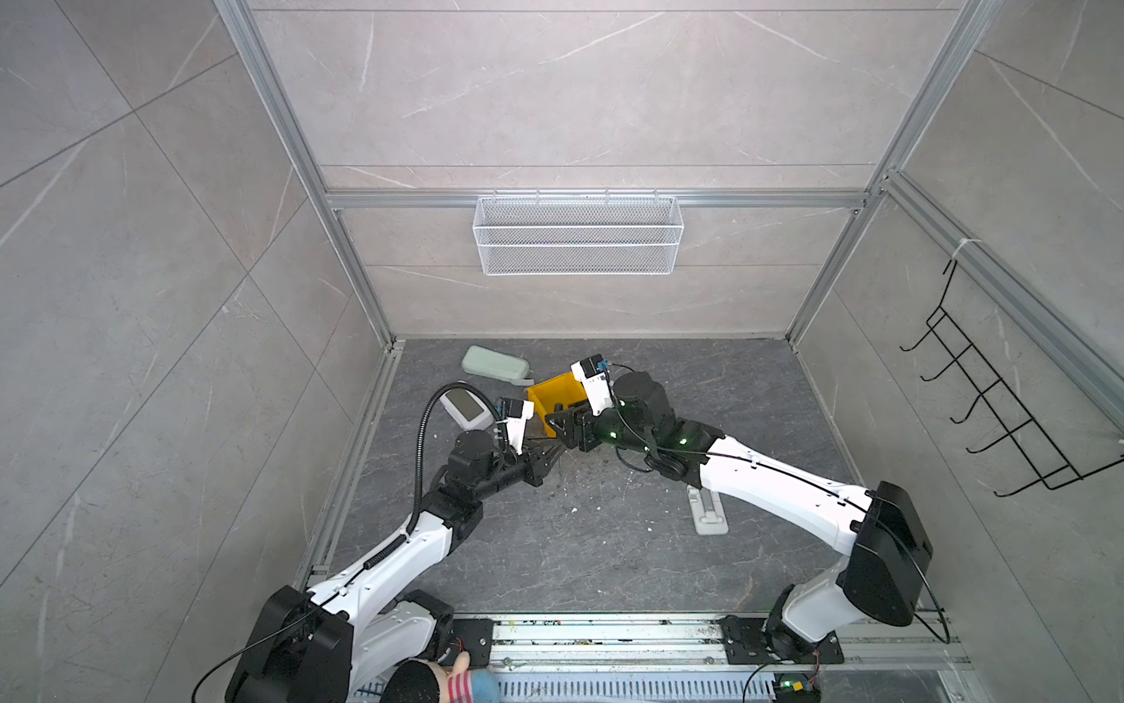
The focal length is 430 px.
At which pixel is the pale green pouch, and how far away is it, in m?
(499, 365), 1.131 m
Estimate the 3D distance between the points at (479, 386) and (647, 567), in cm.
59.6
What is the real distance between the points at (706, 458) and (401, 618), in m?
0.477
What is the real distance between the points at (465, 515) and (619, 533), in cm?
38.7
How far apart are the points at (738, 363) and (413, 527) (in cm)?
94.2
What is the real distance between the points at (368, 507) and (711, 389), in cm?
86.4
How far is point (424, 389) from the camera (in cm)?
111.8
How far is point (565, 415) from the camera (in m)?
0.677
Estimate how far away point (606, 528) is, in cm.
88.4
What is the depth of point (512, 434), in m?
0.715
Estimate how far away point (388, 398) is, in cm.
110.3
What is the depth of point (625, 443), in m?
0.647
